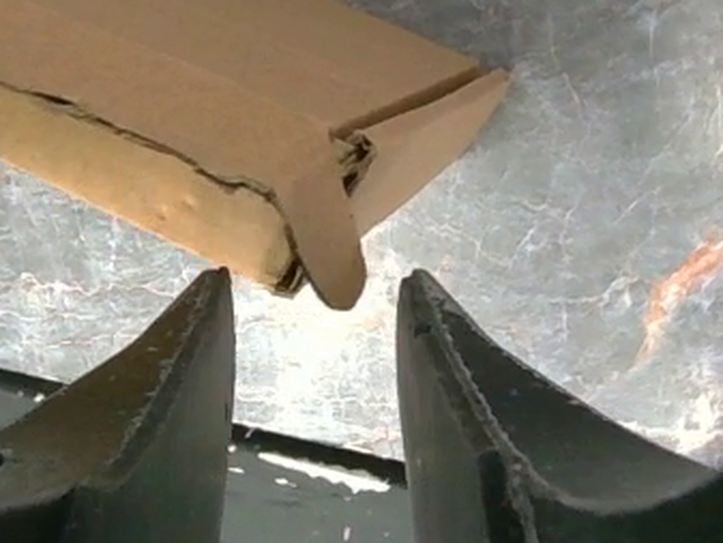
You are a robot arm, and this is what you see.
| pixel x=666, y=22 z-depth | 251 mm |
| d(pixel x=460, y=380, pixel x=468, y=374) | 2 mm |
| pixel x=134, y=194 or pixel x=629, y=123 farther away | Pixel x=629, y=123 |
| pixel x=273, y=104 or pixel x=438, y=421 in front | Pixel x=438, y=421 |
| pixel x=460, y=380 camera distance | 98 mm |
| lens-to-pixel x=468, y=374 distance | 100 mm |
